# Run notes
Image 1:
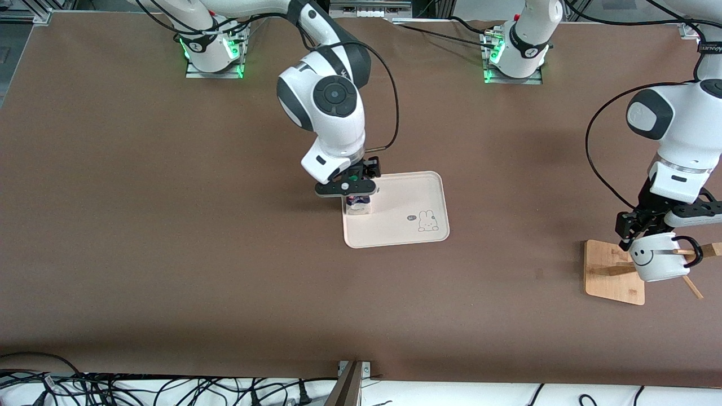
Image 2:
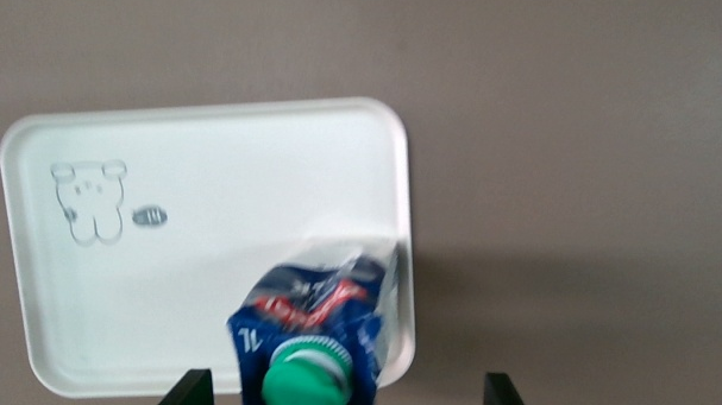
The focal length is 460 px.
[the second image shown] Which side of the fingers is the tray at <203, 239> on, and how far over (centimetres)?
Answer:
left by 12.8 cm
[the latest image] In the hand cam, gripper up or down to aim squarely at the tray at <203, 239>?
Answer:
up
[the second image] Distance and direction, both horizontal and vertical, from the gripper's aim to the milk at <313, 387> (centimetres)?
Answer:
left by 1.4 cm; down by 0.0 cm
